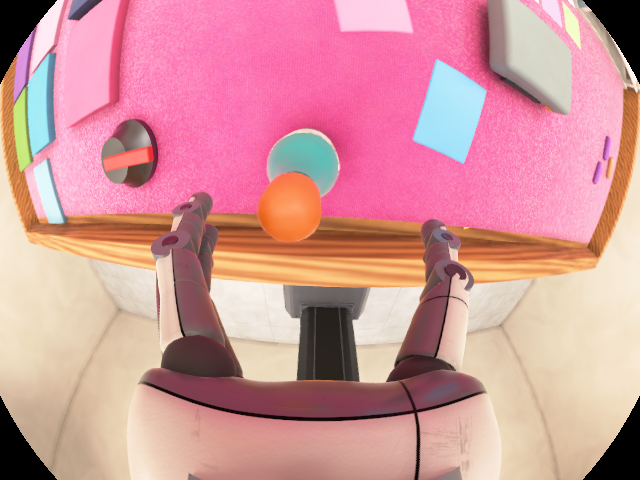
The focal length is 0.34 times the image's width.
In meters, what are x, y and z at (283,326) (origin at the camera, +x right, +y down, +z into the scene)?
(-0.303, 0.717, 1.662)

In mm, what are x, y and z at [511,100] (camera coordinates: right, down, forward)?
(281, -205, 175)

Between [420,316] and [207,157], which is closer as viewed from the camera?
[420,316]

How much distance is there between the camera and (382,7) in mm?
133

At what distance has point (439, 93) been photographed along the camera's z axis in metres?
0.19

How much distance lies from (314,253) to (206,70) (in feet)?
0.88

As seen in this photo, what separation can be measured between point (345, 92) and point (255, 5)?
163mm

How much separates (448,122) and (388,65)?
10.3 cm

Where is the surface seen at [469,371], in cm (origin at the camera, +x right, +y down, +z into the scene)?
(147.7, 129.9, 147.1)

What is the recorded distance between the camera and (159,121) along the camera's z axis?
20.2 cm

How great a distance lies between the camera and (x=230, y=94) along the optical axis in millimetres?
196

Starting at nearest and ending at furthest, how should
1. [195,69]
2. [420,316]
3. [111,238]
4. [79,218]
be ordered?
[420,316] < [195,69] < [111,238] < [79,218]

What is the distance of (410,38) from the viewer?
0.508ft

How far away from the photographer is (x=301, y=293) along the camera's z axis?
106.8cm

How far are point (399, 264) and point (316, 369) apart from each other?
750 mm

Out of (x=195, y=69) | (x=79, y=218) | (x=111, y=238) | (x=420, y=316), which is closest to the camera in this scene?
(x=420, y=316)

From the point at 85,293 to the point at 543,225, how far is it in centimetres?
317.2

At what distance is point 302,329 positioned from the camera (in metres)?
1.00

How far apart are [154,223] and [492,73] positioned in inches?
22.69

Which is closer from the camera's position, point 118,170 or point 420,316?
point 420,316

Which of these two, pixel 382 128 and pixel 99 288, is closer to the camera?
pixel 382 128

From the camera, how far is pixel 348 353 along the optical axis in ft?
2.84

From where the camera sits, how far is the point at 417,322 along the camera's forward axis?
2.49 inches
